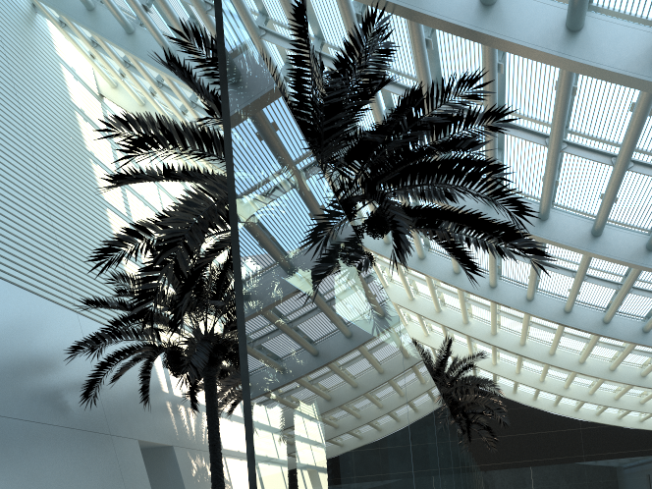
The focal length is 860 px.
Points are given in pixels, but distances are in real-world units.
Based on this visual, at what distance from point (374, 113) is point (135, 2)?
472 centimetres

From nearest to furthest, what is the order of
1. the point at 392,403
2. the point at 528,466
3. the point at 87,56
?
1. the point at 392,403
2. the point at 87,56
3. the point at 528,466

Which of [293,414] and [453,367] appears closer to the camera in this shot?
[293,414]

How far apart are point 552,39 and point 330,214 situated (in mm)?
6628

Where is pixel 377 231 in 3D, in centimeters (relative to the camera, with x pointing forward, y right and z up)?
(953, 56, 13)

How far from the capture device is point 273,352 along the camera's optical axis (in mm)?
2296

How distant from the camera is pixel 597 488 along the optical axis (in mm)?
35234

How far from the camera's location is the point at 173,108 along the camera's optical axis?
21936 mm

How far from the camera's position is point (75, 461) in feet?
47.8

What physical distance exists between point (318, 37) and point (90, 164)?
32.4 ft

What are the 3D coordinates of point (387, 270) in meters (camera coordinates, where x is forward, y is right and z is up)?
(27.26, 1.93, -0.82)

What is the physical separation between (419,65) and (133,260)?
12.1 meters

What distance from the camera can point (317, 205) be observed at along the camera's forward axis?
330cm

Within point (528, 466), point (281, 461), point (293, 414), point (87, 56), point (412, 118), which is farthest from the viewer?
point (528, 466)

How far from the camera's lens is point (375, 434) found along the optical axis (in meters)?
4.05

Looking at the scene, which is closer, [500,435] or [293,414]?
[293,414]

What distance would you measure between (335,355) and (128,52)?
15.5 m

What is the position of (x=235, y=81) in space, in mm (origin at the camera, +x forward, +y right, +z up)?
(2328, -226, 399)

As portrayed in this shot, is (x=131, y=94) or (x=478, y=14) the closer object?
(x=478, y=14)

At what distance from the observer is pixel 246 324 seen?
2.08 metres

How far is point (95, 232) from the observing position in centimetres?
2016

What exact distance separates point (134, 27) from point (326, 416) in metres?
15.9

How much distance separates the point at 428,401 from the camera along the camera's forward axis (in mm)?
7997
